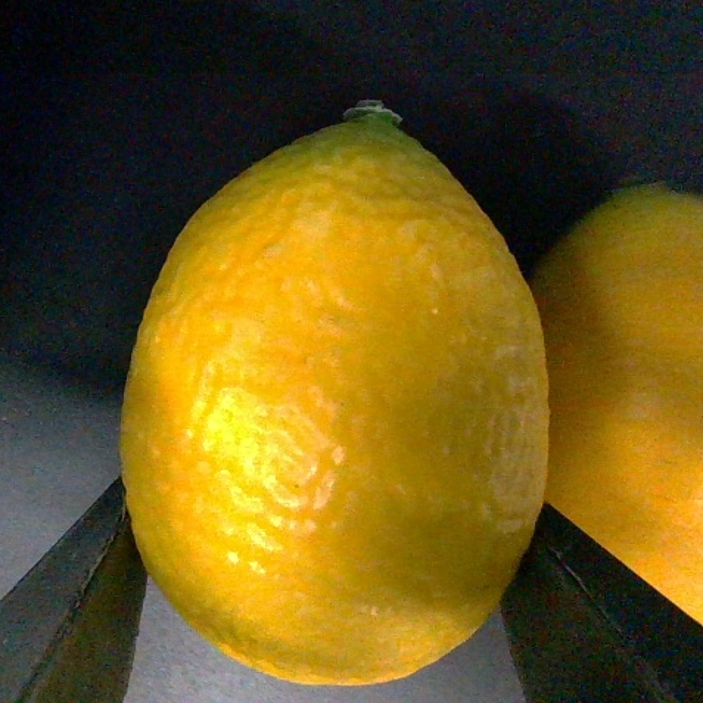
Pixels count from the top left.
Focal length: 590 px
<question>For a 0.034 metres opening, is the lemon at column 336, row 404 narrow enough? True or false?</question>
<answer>false</answer>
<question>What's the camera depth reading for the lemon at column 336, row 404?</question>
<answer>0.065 metres</answer>
